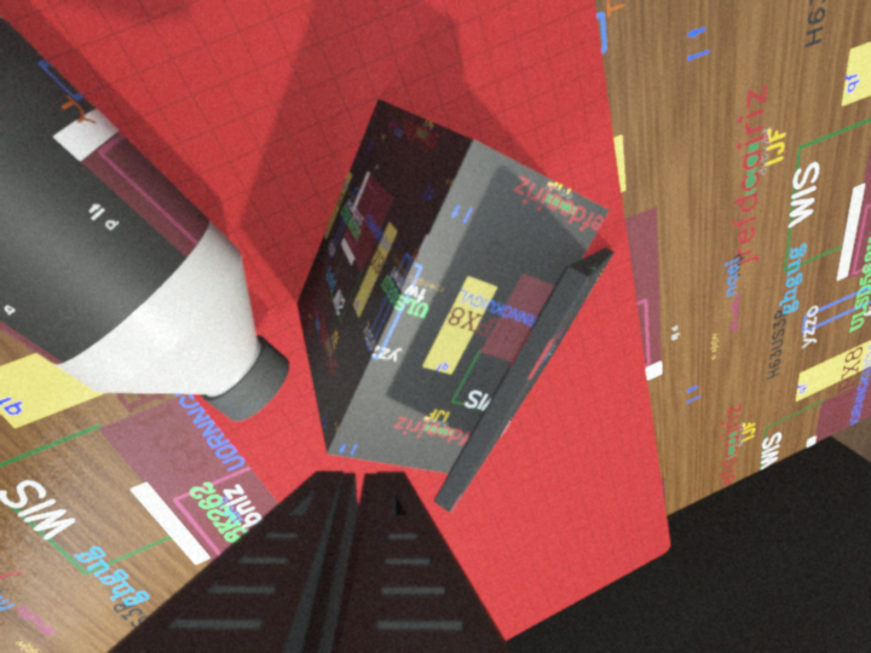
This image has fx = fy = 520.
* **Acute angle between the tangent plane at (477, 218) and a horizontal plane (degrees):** 0
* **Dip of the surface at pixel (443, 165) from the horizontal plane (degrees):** 90
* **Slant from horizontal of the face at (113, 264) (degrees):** 27
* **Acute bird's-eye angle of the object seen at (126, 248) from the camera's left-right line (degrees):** 56
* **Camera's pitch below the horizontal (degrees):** 57
